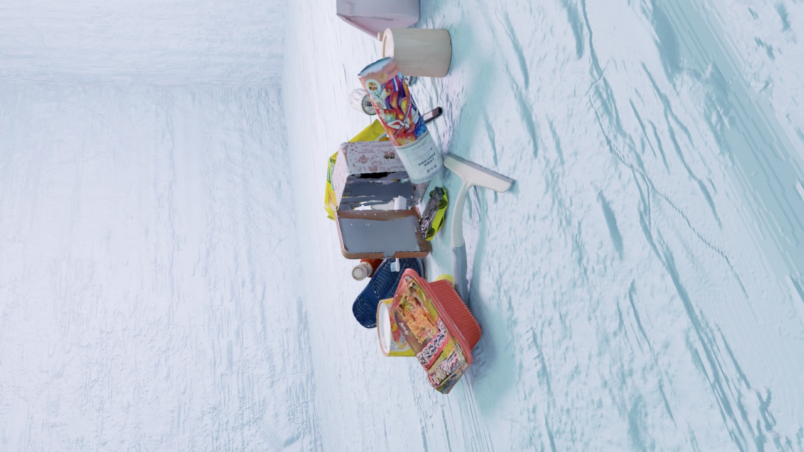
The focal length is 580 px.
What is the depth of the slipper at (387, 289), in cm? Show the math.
Opposite edges: (418, 258), (357, 321)
True size across the line of sight ≈ 19.1 cm
Size in the image = sqrt((418 - 357)^2 + (321 - 258)^2) = 88 px
Depth = focal length * true size / size in the image = 580 * 19.1 / 88 = 125.9 cm
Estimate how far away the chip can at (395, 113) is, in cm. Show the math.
Opposite edges: (373, 62), (431, 179)
True size across the line of sight ≈ 22.5 cm
Size in the image = sqrt((431 - 373)^2 + (179 - 62)^2) = 131 px
Depth = focal length * true size / size in the image = 580 * 22.5 / 131 = 99.6 cm
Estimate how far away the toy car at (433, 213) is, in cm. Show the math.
Opposite edges: (443, 188), (425, 239)
True size across the line of sight ≈ 10.1 cm
Size in the image = sqrt((443 - 425)^2 + (239 - 188)^2) = 54 px
Depth = focal length * true size / size in the image = 580 * 10.1 / 54 = 108.5 cm
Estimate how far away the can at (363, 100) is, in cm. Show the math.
Opposite edges: (357, 88), (370, 115)
True size across the line of sight ≈ 7.7 cm
Size in the image = sqrt((370 - 357)^2 + (115 - 88)^2) = 30 px
Depth = focal length * true size / size in the image = 580 * 7.7 / 30 = 148.9 cm
